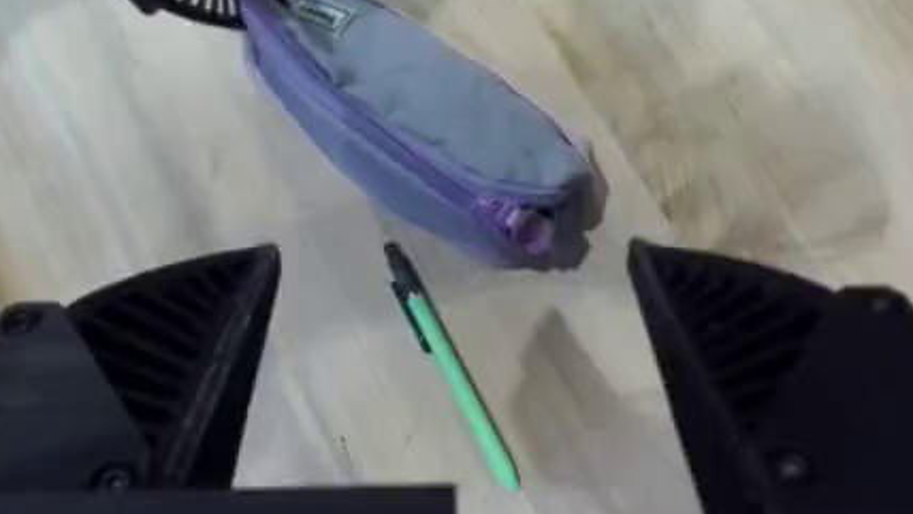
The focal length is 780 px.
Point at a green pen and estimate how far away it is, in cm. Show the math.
Location: (408, 291)
Opposite edges: (386, 245), (510, 489)
Span in the image = √((510 − 386)² + (489 − 245)²) = 274 px
True span ≈ 14.5 cm
Distance = focal length × true span ÷ span in the image = 780 × 14.5 ÷ 274 = 41.3 cm
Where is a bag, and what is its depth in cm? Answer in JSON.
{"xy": [451, 150], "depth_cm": 34.4}
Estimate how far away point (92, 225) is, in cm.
51.1
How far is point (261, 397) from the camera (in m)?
0.461
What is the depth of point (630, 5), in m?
0.414
